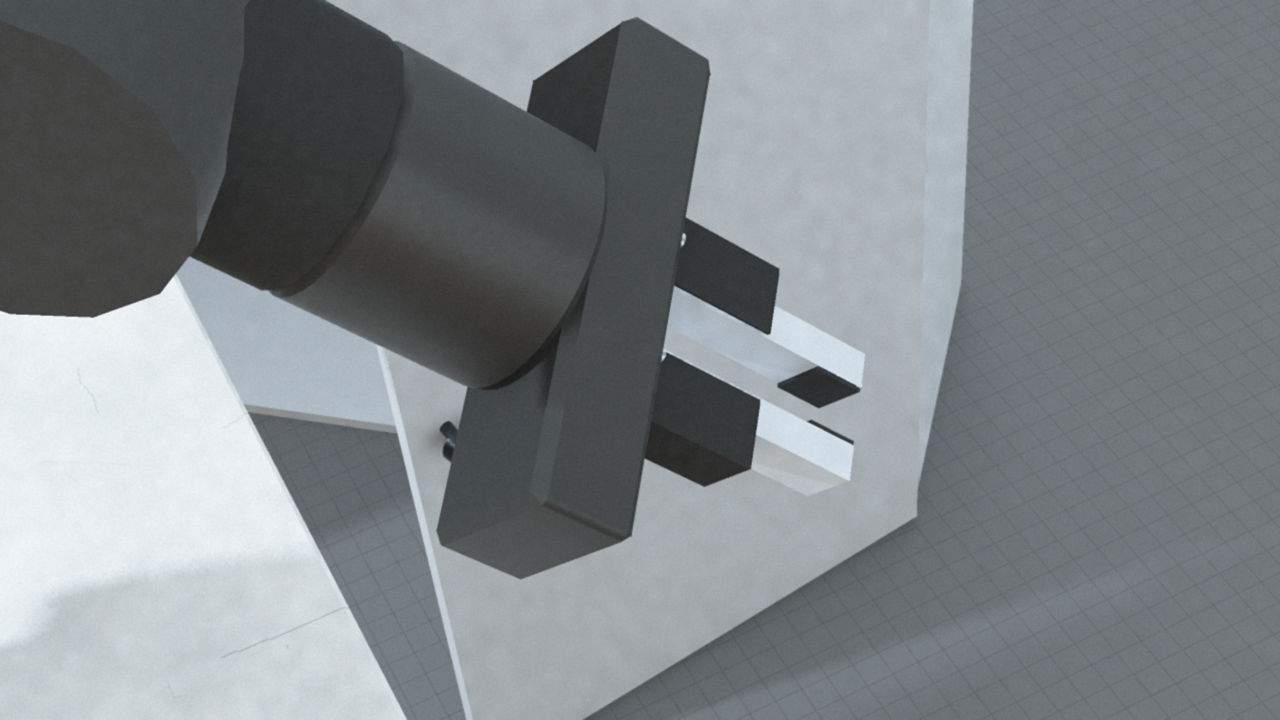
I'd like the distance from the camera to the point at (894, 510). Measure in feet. Approx. 6.2 ft.
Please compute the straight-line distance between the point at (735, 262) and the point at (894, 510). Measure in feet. Approx. 4.3 ft.
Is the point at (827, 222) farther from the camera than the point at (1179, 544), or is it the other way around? The point at (1179, 544).
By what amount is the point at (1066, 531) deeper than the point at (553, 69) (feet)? Approx. 4.2 ft.
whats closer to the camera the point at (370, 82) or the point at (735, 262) The point at (370, 82).
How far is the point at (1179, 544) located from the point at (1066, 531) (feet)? Approx. 0.3 ft.
